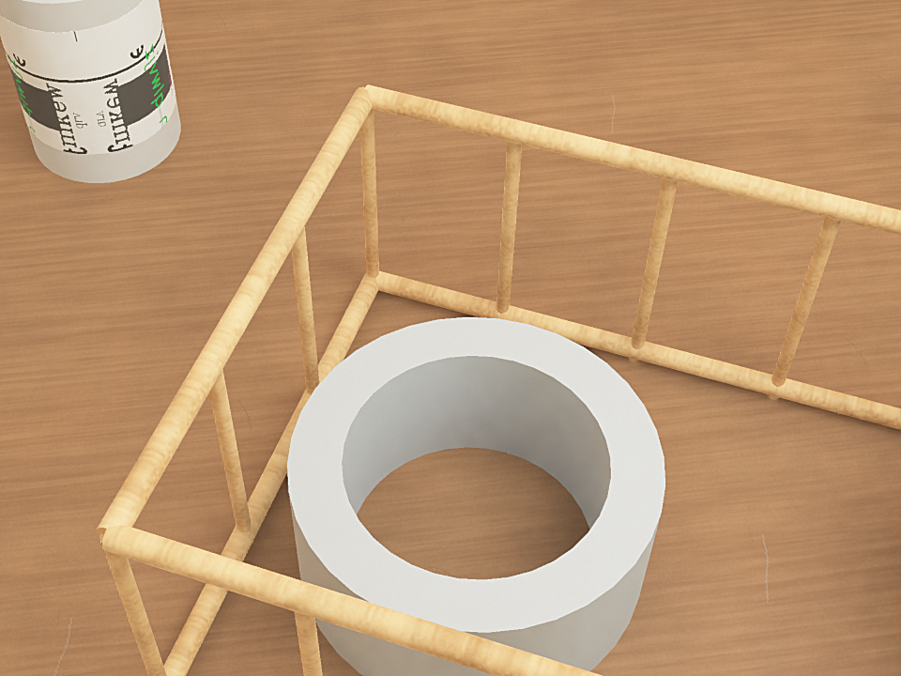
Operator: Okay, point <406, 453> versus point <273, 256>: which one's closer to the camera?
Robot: point <273, 256>
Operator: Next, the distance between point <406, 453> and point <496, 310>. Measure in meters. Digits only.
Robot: 0.066
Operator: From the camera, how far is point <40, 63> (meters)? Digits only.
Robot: 0.468
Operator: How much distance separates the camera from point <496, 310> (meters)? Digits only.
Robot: 0.463
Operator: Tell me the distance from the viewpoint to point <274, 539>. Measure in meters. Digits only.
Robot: 0.412
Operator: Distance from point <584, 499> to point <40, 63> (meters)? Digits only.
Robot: 0.244
